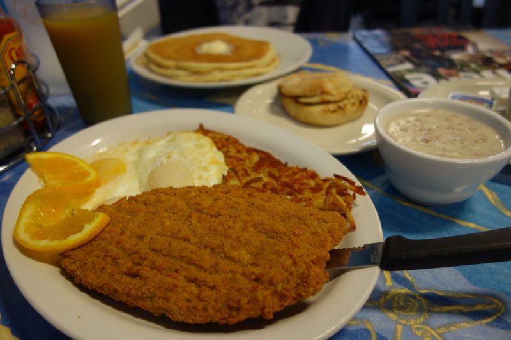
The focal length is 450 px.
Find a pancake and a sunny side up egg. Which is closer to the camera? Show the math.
Pancake: pixel (209, 57), depth ≈ 57.5 cm
Sunny side up egg: pixel (156, 166), depth ≈ 38.6 cm
Compare the depths: 38.6 < 57.5
Closer to the camera: sunny side up egg
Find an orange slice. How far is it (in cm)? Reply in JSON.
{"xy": [56, 222], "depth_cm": 33.0}
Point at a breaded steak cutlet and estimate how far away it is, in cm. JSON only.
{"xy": [209, 253], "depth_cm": 29.6}
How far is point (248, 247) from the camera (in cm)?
29.6
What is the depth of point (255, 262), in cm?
28.9
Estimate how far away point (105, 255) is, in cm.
30.3
